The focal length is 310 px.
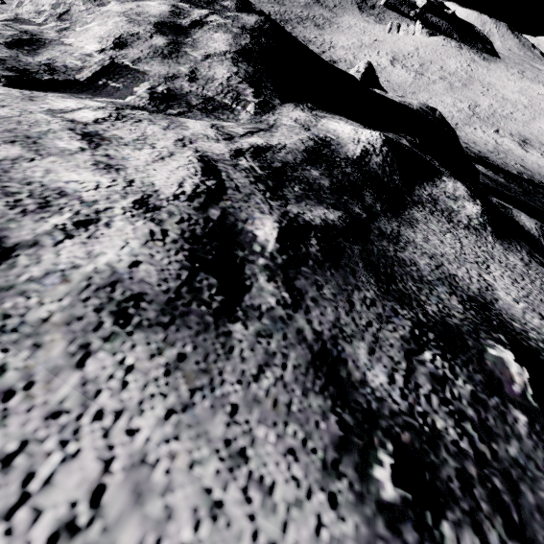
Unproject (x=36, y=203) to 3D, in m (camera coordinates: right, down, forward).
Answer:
(-1.01, -0.29, 1.31)

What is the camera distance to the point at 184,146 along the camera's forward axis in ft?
6.60

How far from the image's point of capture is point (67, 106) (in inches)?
86.6

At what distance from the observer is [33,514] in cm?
62

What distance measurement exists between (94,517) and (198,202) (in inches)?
49.9

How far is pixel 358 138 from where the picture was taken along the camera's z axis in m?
3.10

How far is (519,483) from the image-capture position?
106cm

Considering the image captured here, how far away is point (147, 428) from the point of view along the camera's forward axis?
2.64 feet

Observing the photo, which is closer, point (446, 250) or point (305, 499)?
point (305, 499)

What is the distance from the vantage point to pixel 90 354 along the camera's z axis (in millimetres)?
896

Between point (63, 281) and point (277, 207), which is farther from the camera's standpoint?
point (277, 207)

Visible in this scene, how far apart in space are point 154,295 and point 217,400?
0.43 m

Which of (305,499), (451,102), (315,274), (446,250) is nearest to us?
(305,499)

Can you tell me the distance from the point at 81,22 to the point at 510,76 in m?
73.7

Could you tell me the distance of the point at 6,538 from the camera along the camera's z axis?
1.93 ft

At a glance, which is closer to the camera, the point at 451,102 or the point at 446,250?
the point at 446,250

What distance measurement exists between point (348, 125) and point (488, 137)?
3885cm

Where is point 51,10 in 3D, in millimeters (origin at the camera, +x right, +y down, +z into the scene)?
(-2944, -3492, 4064)

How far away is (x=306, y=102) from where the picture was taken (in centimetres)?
390

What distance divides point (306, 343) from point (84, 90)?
10.5ft

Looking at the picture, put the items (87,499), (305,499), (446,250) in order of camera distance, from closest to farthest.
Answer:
(87,499)
(305,499)
(446,250)

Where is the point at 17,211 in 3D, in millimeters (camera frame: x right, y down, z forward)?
(-1044, -248, 1251)

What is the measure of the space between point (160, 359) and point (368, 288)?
106 centimetres
